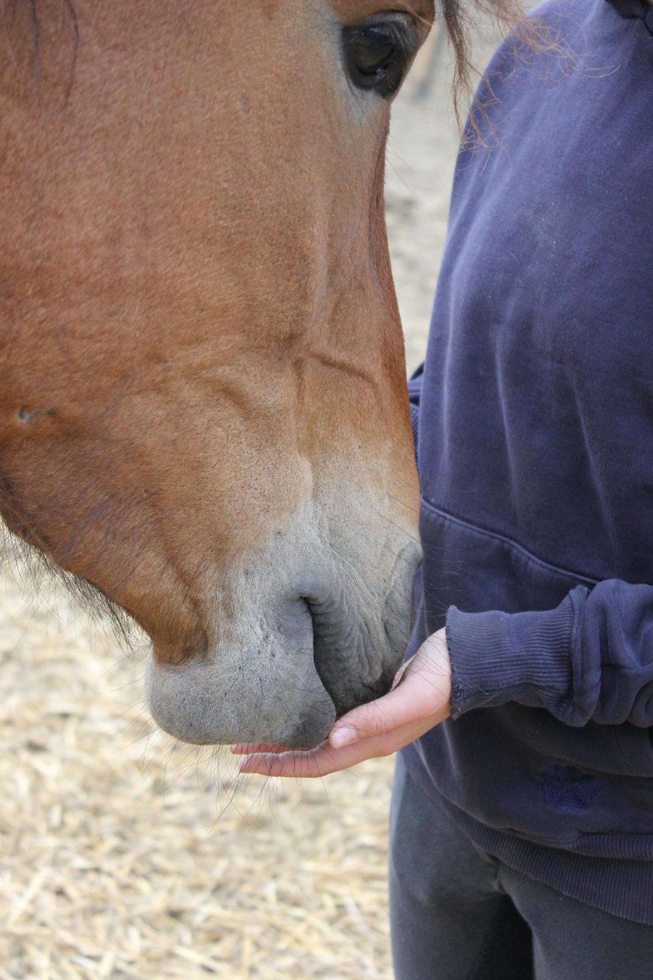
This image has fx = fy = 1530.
Input: Estimate depth: the ribbed cuff.
a. 481 mm b. 2053 mm c. 994 mm d. 233 mm
Output: c.
Input: Say how far the spot at pixel <507, 752> is from the ribbed cuff at <511, 659>.
a. 104 mm b. 159 mm
Output: a.
Input: The spot at pixel <608, 514> from the spot at pixel <611, 440>, distance?
a. 51 mm b. 72 mm
Output: a.
Input: How far off is the spot at pixel <608, 514> from whoever took this picture?
a. 1471 mm b. 1012 mm
Output: b.
Input: How far is the spot at pixel <507, 752> beyond the spot at pixel <228, 12> as seen from the camera?
a. 164 mm b. 101 mm
Output: a.
